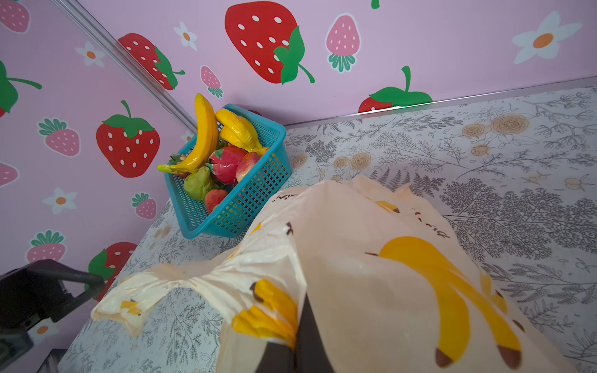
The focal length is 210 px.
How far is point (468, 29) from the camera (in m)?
0.316
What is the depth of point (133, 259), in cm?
61.8
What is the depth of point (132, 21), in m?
0.554
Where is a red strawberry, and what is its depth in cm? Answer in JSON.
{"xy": [127, 139], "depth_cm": 67.8}
